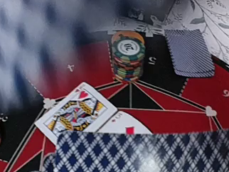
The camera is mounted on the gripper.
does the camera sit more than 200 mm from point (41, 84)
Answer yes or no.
yes
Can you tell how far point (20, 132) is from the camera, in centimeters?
That's 27.4 cm.
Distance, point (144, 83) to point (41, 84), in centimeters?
13.8 cm
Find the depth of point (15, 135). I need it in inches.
Looks like 10.7 in.
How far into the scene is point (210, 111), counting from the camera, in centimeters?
Roughly 29.7 cm from the viewpoint.
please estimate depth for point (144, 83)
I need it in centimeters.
Somewhere near 32.0 cm.
